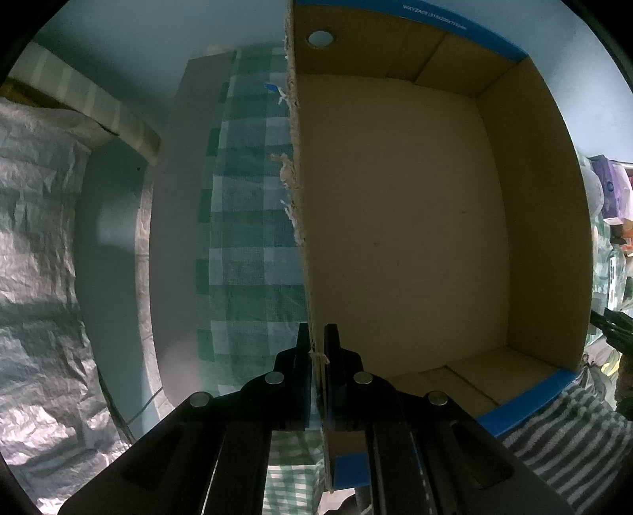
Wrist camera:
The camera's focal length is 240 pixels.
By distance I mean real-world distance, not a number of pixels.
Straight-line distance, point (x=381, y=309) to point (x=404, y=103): 20 cm.
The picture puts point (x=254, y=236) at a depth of 18 cm.
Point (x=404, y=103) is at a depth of 18 cm.
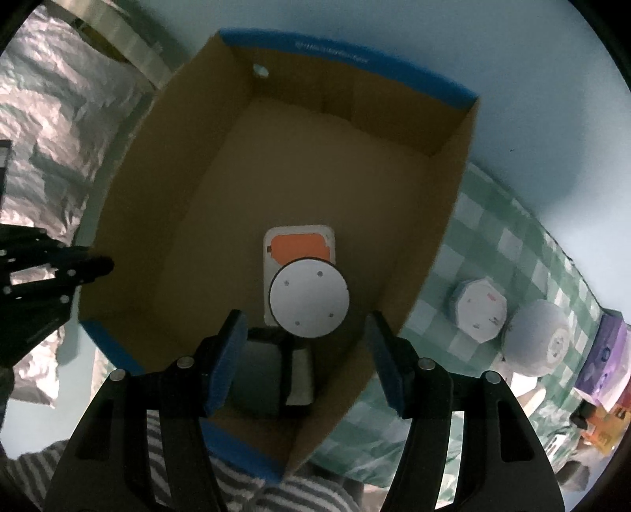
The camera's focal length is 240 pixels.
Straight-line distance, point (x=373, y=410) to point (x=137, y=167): 33 cm.
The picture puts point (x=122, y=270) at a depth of 19 cm.
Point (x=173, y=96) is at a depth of 15 cm.
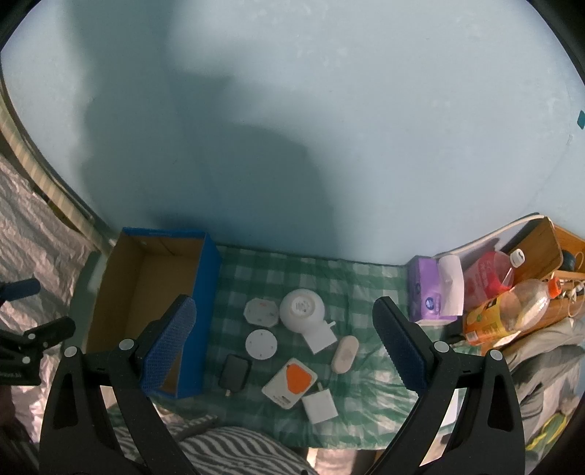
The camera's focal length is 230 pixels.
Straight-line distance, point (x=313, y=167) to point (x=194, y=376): 40 cm.
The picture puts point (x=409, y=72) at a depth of 15 cm.
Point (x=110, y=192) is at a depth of 41 cm.
